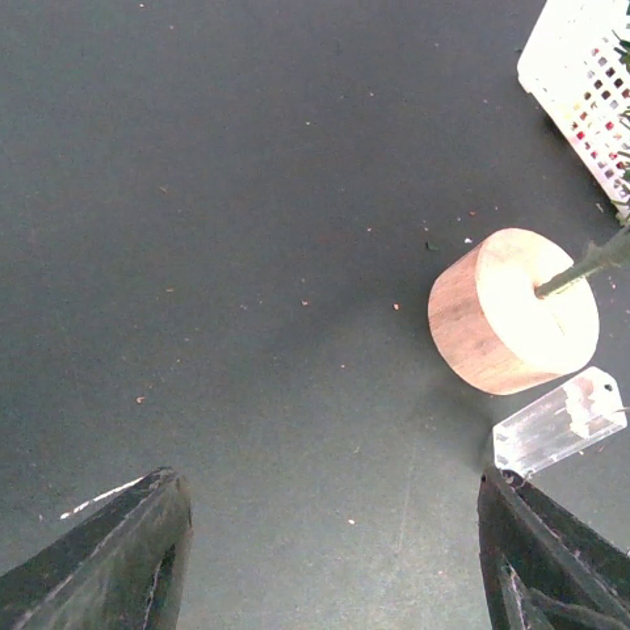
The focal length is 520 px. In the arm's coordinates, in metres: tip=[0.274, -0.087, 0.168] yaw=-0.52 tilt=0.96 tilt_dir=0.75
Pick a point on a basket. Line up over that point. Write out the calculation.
Basket: at (571, 68)
Spot straight below the gripper: (201, 537)
Error right in the picture ≈ 0.249 m
Error up in the picture ≈ 0.359 m
Picture right, in the arm's axes = (cos(yaw), sin(yaw)) = (cos(-0.52), sin(-0.52)) = (0.868, -0.497)
Picture up, in the arm's axes = (-sin(yaw), cos(yaw)) = (0.497, 0.868)
Move = error right · picture right + error up · picture up = 0.249 · (0.868, -0.497) + 0.359 · (0.497, 0.868) = (0.395, 0.188) m
Target = tip + move = (0.274, -0.087) + (0.395, 0.188) = (0.669, 0.101) m
Distance to move = √(0.395² + 0.188²) = 0.437 m
Lined up before the move (within 0.02 m)? 0.437 ≥ 0.02, so no
